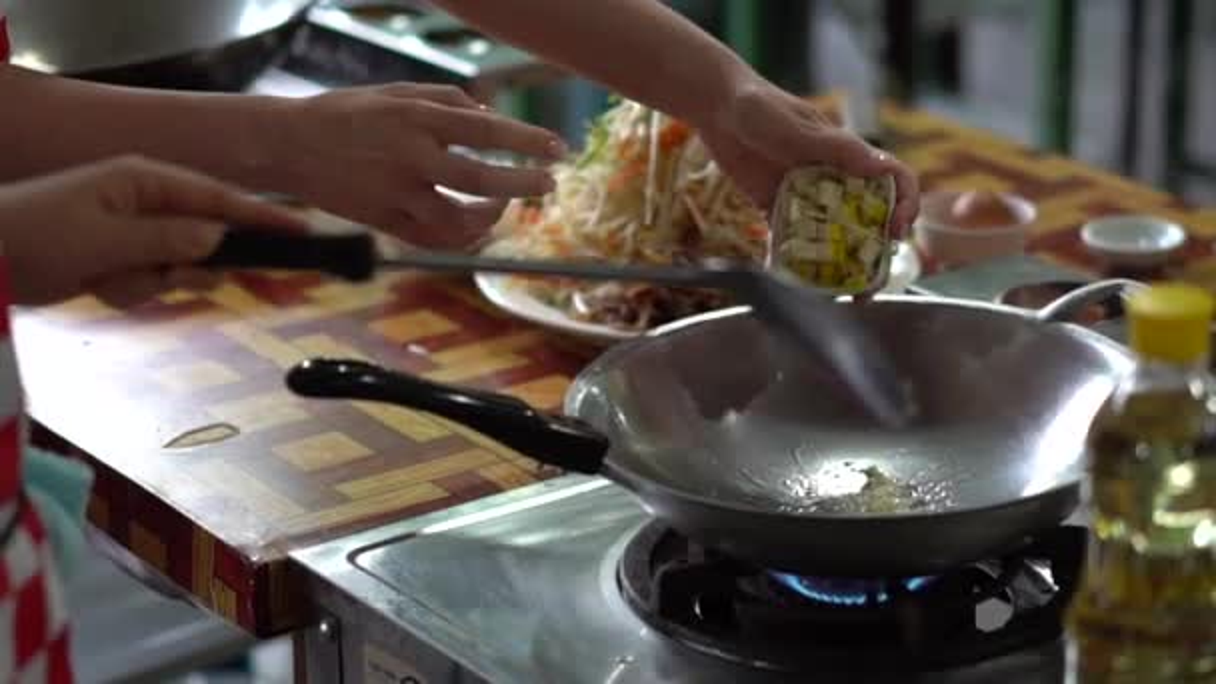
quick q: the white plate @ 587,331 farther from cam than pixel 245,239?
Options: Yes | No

Yes

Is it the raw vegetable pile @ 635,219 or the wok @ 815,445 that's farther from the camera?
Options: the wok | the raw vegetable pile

the raw vegetable pile

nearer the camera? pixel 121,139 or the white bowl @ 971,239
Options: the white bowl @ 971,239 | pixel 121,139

pixel 121,139

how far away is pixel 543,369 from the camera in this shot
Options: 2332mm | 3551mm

2332mm

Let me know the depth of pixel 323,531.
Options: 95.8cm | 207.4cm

207.4cm

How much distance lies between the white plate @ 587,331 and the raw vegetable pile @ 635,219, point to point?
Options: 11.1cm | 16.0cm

16.0cm

